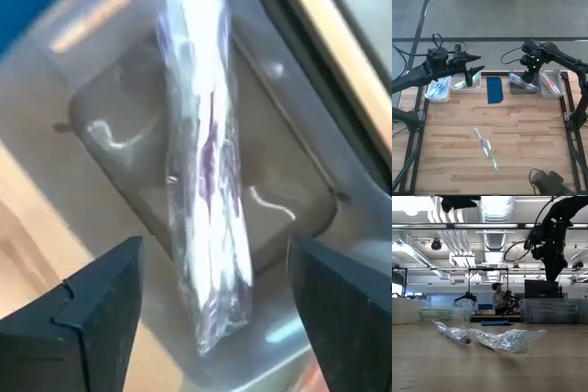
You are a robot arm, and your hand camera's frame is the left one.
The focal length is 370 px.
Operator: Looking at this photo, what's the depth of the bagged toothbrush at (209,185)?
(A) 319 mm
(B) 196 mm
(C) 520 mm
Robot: (B) 196 mm
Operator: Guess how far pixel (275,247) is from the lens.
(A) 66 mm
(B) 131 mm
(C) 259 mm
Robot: (C) 259 mm
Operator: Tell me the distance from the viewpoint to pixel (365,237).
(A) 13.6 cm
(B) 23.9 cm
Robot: (B) 23.9 cm
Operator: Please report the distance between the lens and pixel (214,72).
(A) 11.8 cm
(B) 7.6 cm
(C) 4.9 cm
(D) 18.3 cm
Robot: (D) 18.3 cm
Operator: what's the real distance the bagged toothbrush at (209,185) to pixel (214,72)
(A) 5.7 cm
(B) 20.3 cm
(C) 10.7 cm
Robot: (A) 5.7 cm
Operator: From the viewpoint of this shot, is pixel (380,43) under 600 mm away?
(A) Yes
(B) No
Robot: (B) No
